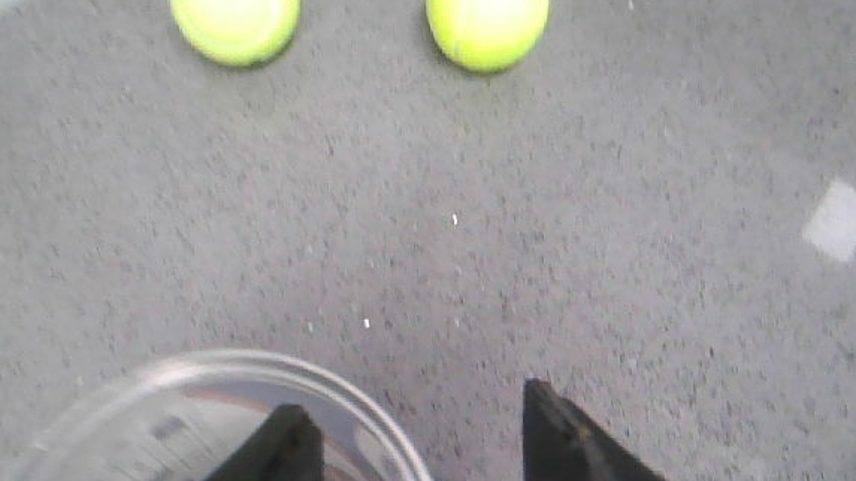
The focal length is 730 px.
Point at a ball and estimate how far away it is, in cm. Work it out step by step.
Position in the image: (233, 5)
Edges: (172, 11), (299, 11)
Apparent size = 299 - 172 = 127 px
True size: about 6.6 cm
Depth = focal length * true size / apparent size = 730 * 6.6 / 127 = 37.9 cm
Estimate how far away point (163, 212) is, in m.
0.387
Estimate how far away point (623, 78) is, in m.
0.433
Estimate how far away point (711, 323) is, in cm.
36.7
